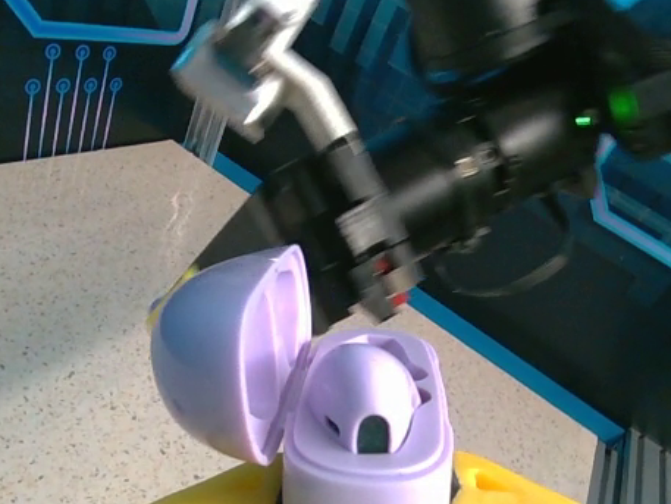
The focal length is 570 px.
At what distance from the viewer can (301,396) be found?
0.069 m

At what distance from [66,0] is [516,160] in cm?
56.0

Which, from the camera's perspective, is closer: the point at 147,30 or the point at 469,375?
the point at 469,375

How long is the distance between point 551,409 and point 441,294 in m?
0.208

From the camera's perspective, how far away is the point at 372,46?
2.444 ft

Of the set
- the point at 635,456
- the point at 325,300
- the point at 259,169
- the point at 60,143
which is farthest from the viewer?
the point at 259,169

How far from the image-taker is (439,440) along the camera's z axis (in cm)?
6.4

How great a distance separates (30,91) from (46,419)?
1.266 feet

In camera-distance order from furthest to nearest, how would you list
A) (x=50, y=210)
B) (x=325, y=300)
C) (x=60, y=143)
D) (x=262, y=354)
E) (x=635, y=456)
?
(x=60, y=143) → (x=635, y=456) → (x=50, y=210) → (x=325, y=300) → (x=262, y=354)

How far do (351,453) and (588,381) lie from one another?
74.3cm

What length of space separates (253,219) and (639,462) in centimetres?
63.7

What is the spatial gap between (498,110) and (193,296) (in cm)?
18.9

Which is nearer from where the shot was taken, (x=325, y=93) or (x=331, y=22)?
(x=325, y=93)

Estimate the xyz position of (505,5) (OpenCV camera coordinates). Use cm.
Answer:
(6.3, -9.0, 21.1)

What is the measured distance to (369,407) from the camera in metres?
0.061

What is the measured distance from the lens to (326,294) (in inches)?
8.63

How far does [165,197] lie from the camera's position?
2.348 feet

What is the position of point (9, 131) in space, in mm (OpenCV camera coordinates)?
(-352, -130, 634)

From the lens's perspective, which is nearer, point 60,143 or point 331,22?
point 60,143

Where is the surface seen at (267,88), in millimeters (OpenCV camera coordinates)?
(-26, -63, 225)

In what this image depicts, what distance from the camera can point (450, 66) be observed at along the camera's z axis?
0.226 m

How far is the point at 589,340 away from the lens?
701 mm

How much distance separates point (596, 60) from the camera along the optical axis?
8.49 inches
